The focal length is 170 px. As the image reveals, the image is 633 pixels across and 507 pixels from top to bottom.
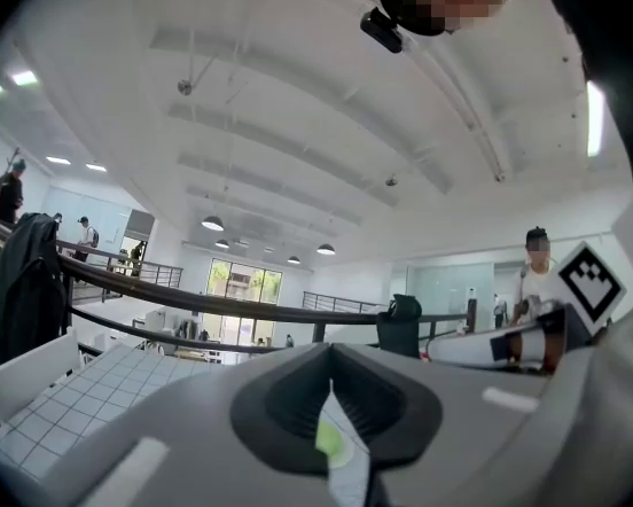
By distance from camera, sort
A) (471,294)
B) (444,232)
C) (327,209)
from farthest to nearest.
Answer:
(327,209)
(444,232)
(471,294)

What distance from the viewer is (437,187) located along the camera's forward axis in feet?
9.665

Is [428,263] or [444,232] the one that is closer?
[444,232]

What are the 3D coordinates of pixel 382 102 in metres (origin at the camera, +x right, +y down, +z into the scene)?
(0.878, -2.089, 1.849)

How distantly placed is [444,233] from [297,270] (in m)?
4.919

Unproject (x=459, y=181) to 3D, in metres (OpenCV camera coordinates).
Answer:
(2.924, -1.510, 2.790)

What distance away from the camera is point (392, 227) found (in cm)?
436.1

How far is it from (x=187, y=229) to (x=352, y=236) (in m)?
5.610

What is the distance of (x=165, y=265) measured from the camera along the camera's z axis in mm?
4240

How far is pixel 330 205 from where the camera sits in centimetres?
481.2

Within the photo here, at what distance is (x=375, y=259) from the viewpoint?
4553 mm

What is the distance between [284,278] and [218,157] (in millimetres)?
4288

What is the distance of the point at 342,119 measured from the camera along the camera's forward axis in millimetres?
2316

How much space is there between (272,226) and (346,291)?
3.352m

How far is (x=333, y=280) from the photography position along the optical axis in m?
6.024

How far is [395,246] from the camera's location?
4.144 meters

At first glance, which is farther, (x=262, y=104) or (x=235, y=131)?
(x=235, y=131)

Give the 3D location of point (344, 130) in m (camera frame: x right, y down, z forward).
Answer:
(0.446, -2.054, 2.509)

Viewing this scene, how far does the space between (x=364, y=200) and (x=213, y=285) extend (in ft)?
17.650

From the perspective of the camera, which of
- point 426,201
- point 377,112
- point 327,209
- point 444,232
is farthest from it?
point 327,209

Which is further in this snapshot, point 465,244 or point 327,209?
point 327,209

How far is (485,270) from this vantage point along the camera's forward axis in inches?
140.43

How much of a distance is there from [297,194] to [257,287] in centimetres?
341.4
